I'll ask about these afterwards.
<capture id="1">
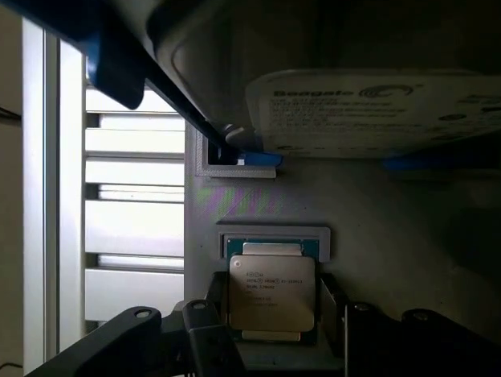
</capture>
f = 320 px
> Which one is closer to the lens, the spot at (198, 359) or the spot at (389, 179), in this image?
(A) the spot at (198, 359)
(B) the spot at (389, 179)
A
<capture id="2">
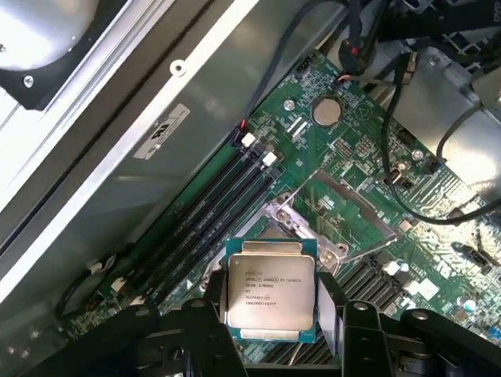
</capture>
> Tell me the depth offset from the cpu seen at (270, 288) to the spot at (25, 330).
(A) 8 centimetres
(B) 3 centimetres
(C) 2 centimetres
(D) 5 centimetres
D
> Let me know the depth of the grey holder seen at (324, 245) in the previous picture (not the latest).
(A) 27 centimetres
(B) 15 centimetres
B
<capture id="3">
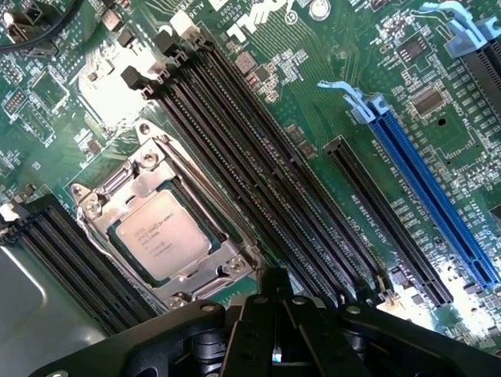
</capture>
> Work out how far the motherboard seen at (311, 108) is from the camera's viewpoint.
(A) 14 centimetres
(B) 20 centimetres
A
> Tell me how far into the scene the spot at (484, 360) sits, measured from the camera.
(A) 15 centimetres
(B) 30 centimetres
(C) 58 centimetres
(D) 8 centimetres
D
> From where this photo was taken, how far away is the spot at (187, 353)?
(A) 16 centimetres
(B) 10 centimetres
B
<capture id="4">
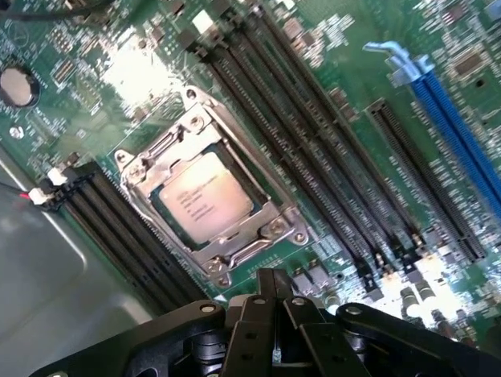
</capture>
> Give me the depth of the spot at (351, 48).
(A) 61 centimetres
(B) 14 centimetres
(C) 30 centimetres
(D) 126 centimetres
B
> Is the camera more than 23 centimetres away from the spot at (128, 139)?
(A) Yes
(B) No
B
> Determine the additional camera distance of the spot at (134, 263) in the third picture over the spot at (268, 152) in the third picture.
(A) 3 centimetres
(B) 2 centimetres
A
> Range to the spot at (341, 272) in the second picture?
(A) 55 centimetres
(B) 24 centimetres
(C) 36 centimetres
B
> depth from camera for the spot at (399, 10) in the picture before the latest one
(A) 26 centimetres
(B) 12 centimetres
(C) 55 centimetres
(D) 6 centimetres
B
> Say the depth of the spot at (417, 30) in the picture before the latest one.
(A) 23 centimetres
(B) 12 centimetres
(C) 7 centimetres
B
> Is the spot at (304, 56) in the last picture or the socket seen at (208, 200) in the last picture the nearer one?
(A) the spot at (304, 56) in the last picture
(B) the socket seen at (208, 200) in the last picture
A
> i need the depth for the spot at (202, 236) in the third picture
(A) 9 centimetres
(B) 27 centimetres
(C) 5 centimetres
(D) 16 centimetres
D
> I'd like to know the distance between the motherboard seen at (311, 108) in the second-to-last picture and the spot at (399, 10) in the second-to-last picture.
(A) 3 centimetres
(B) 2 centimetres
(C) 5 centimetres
C
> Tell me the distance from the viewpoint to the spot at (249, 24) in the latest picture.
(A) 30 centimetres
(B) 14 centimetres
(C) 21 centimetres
B
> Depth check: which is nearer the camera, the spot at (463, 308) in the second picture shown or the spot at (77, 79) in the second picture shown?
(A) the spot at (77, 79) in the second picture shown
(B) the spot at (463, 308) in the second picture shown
B
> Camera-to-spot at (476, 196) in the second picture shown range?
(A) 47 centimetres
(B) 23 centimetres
B
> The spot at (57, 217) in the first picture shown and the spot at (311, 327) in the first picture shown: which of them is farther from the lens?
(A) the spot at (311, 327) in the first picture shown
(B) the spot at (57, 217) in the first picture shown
B
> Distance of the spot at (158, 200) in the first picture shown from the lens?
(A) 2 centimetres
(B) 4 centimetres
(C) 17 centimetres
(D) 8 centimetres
C
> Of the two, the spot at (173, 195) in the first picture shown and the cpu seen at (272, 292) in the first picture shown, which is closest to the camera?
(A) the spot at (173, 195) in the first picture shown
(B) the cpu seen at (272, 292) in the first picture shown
B
